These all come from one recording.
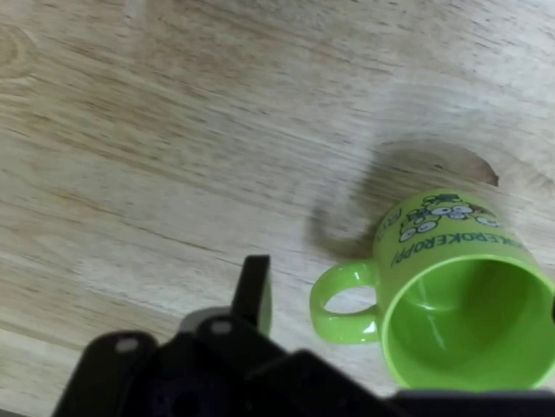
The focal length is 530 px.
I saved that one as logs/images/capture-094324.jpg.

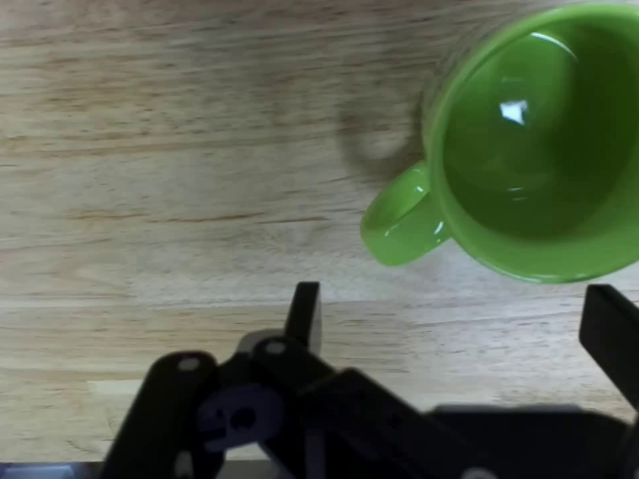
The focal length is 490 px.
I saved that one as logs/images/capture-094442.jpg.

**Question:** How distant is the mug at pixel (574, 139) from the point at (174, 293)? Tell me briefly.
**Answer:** Around 0.230m, point to point.

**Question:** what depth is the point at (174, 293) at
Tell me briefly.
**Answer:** 0.295m from the camera.

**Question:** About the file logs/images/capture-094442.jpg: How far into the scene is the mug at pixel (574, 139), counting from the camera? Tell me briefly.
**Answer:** 0.216m, roughly.

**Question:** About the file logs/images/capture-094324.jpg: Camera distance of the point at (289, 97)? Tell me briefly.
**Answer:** Looks like 0.305m.

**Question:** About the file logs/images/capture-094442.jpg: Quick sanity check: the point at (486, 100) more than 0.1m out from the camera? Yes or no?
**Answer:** yes

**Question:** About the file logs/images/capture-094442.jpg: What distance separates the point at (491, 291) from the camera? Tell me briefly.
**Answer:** I'd say 0.264m.

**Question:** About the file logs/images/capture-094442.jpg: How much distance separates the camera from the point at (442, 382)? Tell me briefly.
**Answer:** 0.292m.

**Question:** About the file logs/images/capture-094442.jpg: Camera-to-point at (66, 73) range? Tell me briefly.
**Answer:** Approximately 0.253m.

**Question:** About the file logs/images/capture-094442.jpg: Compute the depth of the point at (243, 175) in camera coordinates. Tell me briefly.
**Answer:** Estimated at 0.260m.

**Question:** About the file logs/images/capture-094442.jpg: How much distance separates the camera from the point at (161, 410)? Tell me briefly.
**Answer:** Approximately 0.096m.

